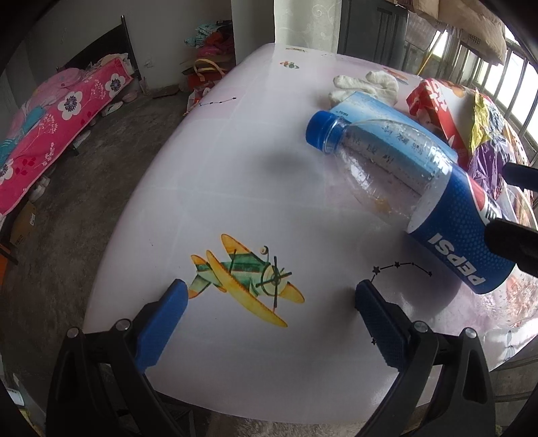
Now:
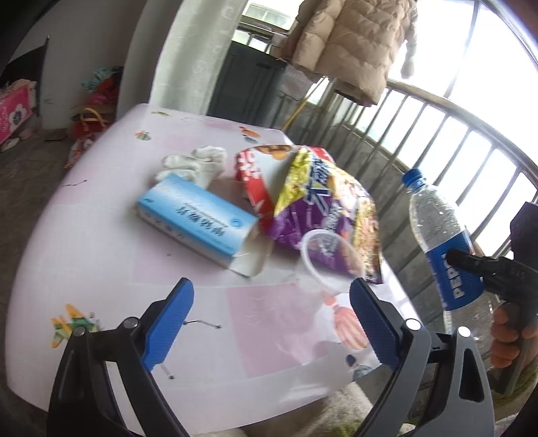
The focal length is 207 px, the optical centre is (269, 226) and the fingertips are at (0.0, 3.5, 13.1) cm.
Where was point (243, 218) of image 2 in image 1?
[446, 150]
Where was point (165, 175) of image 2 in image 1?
[344, 94]
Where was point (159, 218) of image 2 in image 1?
[360, 134]
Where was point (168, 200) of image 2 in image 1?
[366, 116]
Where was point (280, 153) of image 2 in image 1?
[458, 90]
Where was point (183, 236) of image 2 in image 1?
[391, 159]
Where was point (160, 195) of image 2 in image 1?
[354, 110]
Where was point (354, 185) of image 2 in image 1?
[517, 142]
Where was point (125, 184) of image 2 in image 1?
[287, 103]
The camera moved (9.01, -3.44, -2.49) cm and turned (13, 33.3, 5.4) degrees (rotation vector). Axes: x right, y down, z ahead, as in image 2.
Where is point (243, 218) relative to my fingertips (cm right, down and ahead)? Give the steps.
In image 1: (446, 150)
Lens distortion: too large to triangulate
Estimated depth ≈ 24.4 cm
Right of the camera = (x - centre x) × depth / focal length = (243 - 269) × 24.4 / 207 = -3.1 cm
Down from the camera = (y - centre y) × depth / focal length = (218 - 226) × 24.4 / 207 = -0.9 cm
Offset = (right, down, depth) - fingertips = (-3.1, -0.9, 24.4) - (0.0, 3.5, 13.1) = (-3.1, -4.4, 11.3) cm
Between the fingers? no
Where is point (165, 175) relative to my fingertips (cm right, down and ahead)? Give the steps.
In image 1: (344, 94)
Lens distortion: too large to triangulate
Estimated depth ≈ 27.4 cm
Right of the camera ≈ -15.3 cm
Down from the camera ≈ -7.5 cm
Offset = (right, down, depth) - fingertips = (-15.3, -7.5, 27.4) - (0.0, 3.5, 13.1) = (-15.3, -11.0, 14.3) cm
Between the fingers? no
